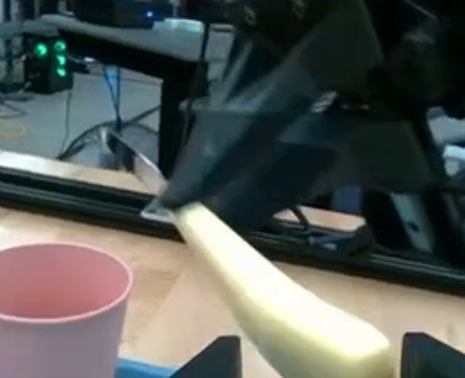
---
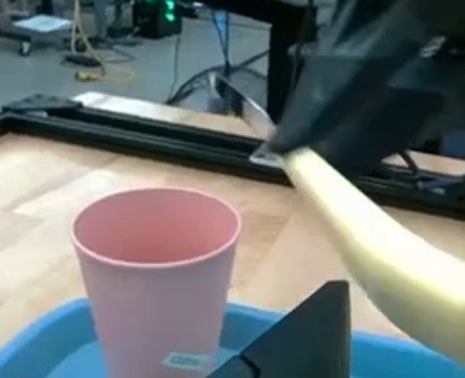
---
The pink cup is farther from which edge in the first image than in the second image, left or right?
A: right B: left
A

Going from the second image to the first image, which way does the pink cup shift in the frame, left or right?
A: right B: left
B

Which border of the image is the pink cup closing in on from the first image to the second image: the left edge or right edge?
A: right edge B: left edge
A

